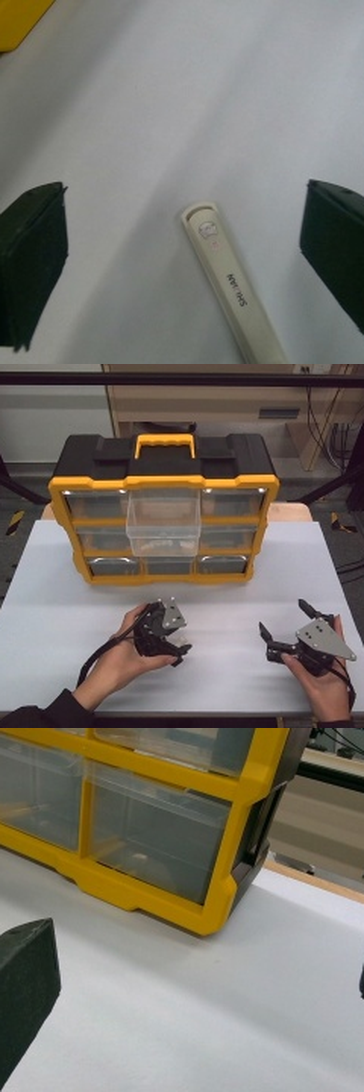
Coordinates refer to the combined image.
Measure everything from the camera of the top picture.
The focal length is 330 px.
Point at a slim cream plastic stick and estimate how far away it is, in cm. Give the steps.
Pixel: (231, 288)
Edges: (216, 294), (248, 280)
Size in the image = √((248 − 216)² + (294 − 280)²) = 35 px
True size ≈ 1.3 cm
Depth = focal length × true size / size in the image = 330 × 1.3 / 35 = 12.3 cm
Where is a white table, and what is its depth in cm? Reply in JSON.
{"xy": [284, 91], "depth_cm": 15.7}
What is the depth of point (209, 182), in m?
0.15
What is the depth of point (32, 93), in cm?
17.8
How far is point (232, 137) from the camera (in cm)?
15.2
